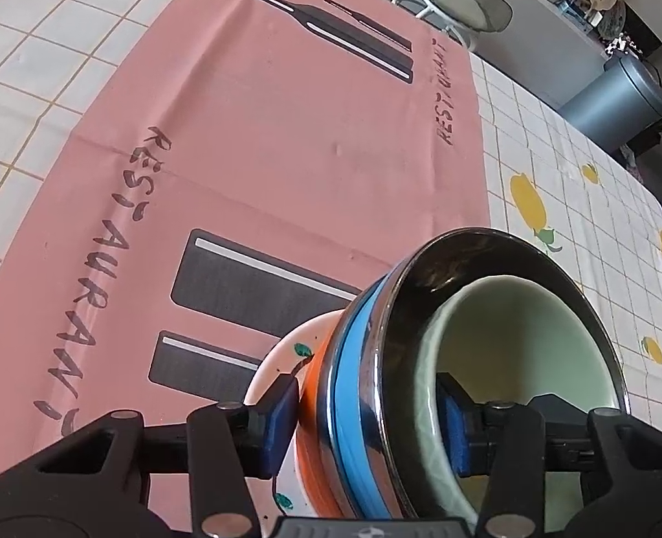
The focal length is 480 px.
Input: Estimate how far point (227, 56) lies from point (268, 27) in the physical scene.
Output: 5.8 centimetres
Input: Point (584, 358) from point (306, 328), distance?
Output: 11.8 centimetres
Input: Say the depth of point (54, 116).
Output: 21.8 centimetres
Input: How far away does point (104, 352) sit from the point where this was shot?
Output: 18.6 centimetres
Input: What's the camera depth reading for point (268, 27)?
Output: 33.4 centimetres
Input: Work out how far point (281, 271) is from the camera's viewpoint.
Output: 24.7 centimetres
